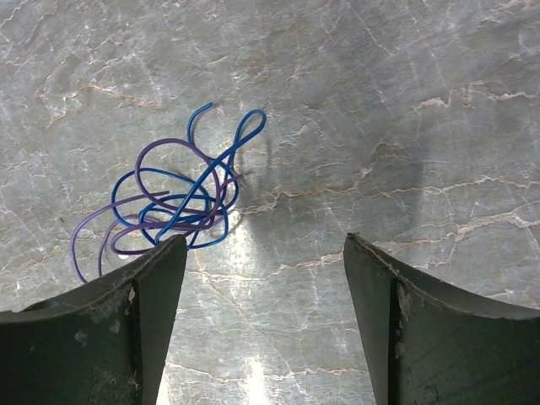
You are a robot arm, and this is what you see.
What's the depth to the surface at x=315, y=218?
a: 17.5 cm b: 34.0 cm c: 66.0 cm
a: 17.5 cm
What's the depth to the surface at x=279, y=75?
a: 78.7 cm b: 35.9 cm c: 172.3 cm d: 16.4 cm
d: 16.4 cm
What's the depth to the surface at x=401, y=27?
a: 14.7 cm b: 25.9 cm
a: 14.7 cm
What's the depth to the surface at x=442, y=251?
a: 26.0 cm b: 41.3 cm c: 16.4 cm
c: 16.4 cm
What's the depth to the surface at x=420, y=176?
a: 9.2 cm b: 15.9 cm
b: 15.9 cm
